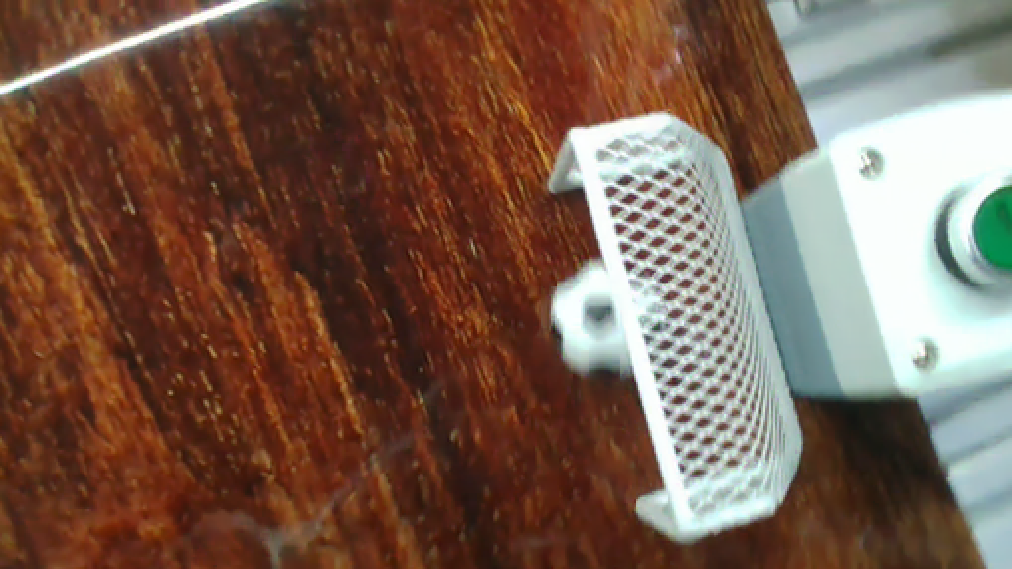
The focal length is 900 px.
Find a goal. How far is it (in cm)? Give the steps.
Pixel: (682, 327)
Endpoints: (650, 116), (730, 529)
Size in the image = sqrt((730 - 650)^2 + (529 - 116)^2) = 421 px
True size ≈ 11.0 cm
Distance from the camera = focal length * true size / size in the image = 900 * 11.0 / 421 = 23.5 cm
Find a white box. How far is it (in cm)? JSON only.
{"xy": [939, 237], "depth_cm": 23.2}
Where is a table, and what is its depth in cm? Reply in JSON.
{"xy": [211, 341], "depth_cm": 27.3}
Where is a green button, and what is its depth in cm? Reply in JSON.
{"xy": [1005, 225], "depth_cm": 22.6}
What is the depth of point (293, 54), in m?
0.280
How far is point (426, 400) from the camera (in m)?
0.283
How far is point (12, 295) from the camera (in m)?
0.264
